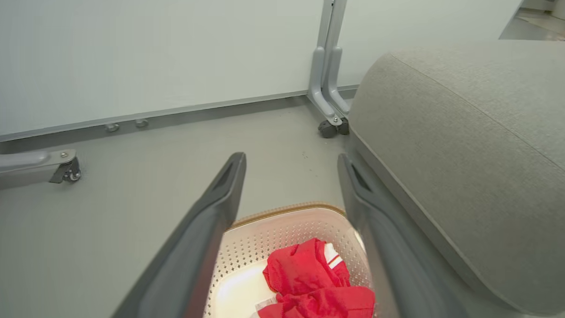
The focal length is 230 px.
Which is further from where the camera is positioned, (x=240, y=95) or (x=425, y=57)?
(x=240, y=95)

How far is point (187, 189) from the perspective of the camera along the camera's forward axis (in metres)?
0.611

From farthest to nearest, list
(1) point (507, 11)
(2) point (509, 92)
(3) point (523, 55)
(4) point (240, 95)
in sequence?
(1) point (507, 11), (4) point (240, 95), (3) point (523, 55), (2) point (509, 92)

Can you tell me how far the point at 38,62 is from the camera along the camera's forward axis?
0.503m

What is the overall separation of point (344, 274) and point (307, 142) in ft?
1.482

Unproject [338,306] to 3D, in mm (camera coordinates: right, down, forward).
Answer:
(83, 218, 346)

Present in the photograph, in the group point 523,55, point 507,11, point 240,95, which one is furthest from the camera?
point 507,11

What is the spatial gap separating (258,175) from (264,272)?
0.262 meters

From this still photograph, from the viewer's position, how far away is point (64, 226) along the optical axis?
0.519 meters

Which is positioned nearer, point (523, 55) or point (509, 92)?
point (509, 92)

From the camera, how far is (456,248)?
0.429 m

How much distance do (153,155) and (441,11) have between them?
114.1 cm

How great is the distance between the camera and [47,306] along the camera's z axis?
1.362 feet

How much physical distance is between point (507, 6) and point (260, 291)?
1.500 metres

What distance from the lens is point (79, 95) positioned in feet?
1.926

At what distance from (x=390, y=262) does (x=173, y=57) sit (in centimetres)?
70.7

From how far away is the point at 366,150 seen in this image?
0.620 meters

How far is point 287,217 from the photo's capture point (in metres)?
0.426

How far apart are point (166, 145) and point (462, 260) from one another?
0.791 m

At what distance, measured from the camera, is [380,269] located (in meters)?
0.067

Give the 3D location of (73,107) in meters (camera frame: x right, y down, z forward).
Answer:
(-0.564, -0.138, 0.602)

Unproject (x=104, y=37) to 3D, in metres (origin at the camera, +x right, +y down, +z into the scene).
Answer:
(-0.422, -0.289, 0.521)

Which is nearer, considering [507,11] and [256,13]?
[256,13]
